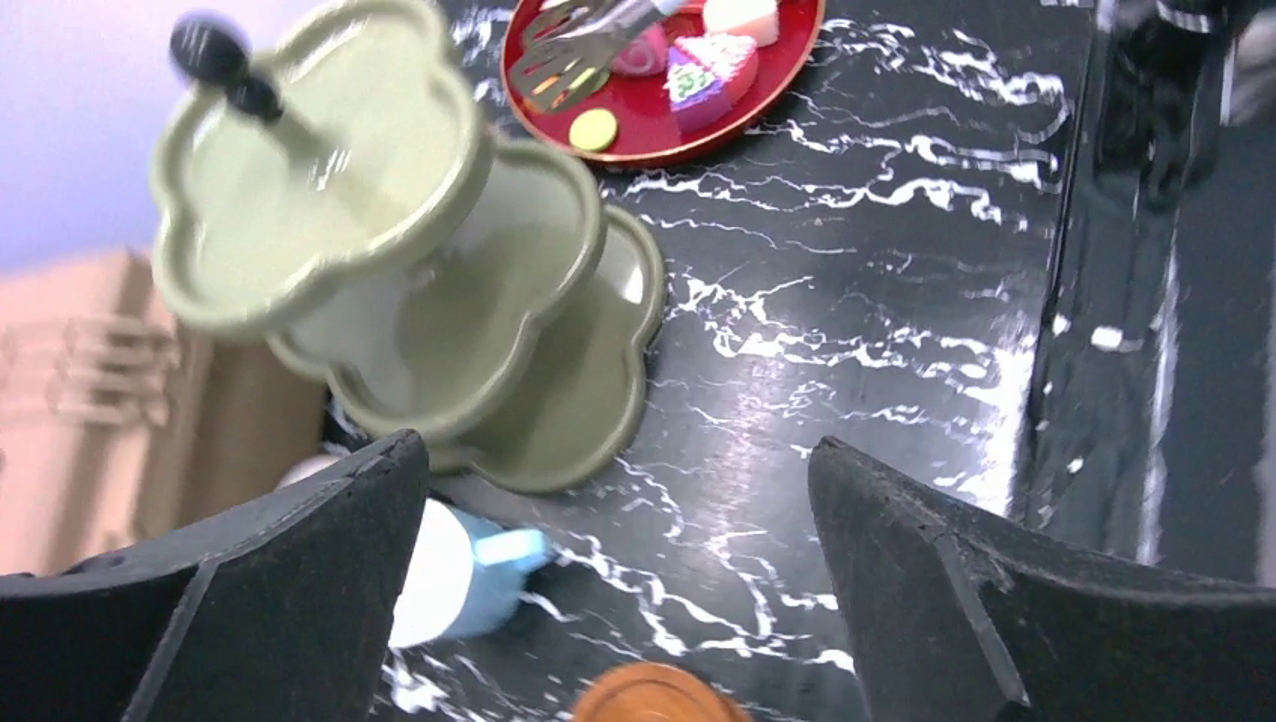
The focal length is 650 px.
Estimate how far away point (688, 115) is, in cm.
55.2
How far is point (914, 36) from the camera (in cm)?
54.8
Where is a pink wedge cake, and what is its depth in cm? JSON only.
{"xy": [697, 91], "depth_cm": 53.9}
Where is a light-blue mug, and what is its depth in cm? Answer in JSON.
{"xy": [476, 557], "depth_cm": 38.3}
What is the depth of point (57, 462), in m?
0.352
